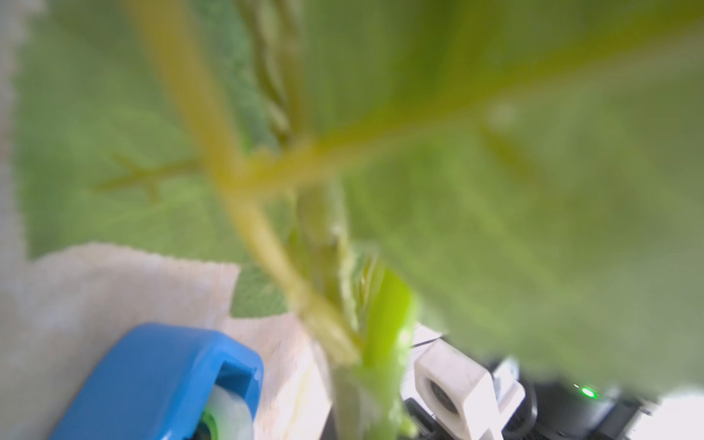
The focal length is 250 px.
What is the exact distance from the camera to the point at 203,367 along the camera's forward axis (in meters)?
0.080

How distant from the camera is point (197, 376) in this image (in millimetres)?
78
